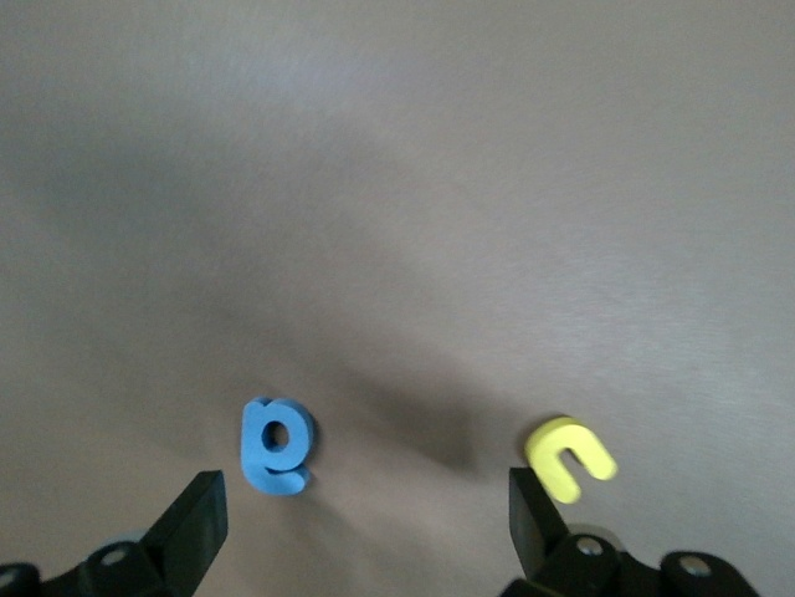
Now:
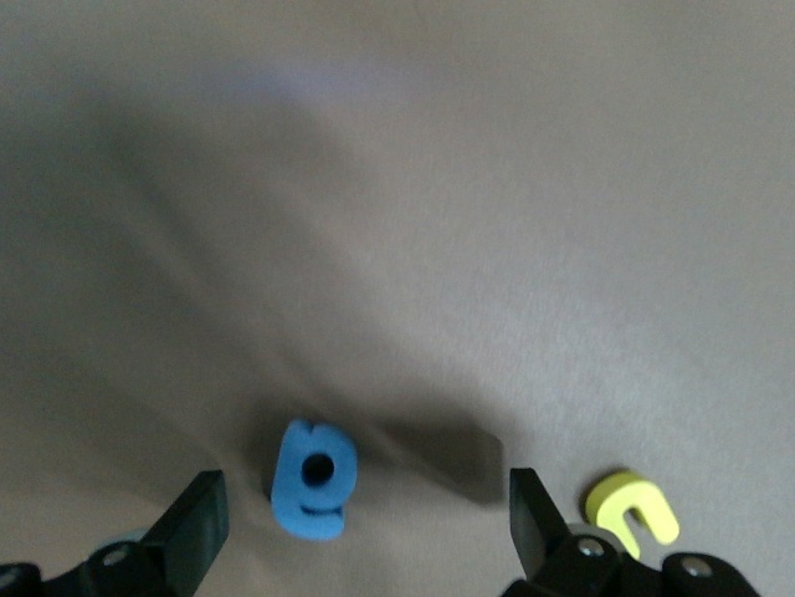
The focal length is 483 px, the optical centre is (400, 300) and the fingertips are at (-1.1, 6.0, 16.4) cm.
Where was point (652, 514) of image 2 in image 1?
[587, 454]
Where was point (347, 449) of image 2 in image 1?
[301, 418]
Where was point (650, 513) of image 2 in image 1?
[584, 453]
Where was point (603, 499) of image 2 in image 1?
[538, 442]
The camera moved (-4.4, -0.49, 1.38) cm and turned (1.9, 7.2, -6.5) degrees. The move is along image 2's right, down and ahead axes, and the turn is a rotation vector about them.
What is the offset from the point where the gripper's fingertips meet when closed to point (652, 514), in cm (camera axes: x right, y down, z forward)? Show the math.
Same point in image 1: (587, 454)
Lens distortion: small
With the camera's turn undone = (587, 454) rotated by (-1.9, -7.2, 6.5) degrees = (503, 482)
Shift in x = 503 − 652 = -149 px
Pixels from centre = 503 − 400 = 103 px
Depth = (focal length × move right − pixels from centre × move ahead) ÷ shift = (483 × (-4.4) − 103 × 1.38) ÷ (-149) = (-2125.2 − 142.14) ÷ (-149) = -2267.34 ÷ (-149) = 15.2 cm
Right of the camera ≈ 8.1 cm
Down from the camera ≈ 6.8 cm
Offset = (right, down, depth) − fingertips = (8.1, 6.8, 15.2) − (-1.1, 6.0, 16.4) = (9.2, 0.8, -1.2) cm
If I closed now, would that point be between the fingertips? no
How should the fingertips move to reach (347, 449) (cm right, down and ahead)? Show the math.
Same point in image 1: (301, 418)
Lens distortion: small
With the camera's turn undone = (301, 418) rotated by (-1.9, -7.2, 6.5) degrees = (220, 424)
Shift in x = 220 − 347 = -127 px
Pixels from centre = 220 − 400 = -180 px
Depth = (focal length × move right − pixels from centre × move ahead) ÷ shift = (483 × (-4.4) − (-180) × 1.38) ÷ (-127) = (-2125.2 − (-248.4)) ÷ (-127) = -1876.8 ÷ (-127) = 14.8 cm
Right of the camera = (x − centre x) × depth ÷ focal length = (347 − 400) × 14.8 ÷ 483 = -1.6 cm
Down from the camera = (y − centre y) × depth ÷ focal length = (449 − 300) × 14.8 ÷ 483 = 4.6 cm
Offset = (right, down, depth) − fingertips = (-1.6, 4.6, 14.8) − (-1.1, 6.0, 16.4) = (-0.5, -1.4, -1.6) cm
If I closed now, would that point be between the fingertips? maybe
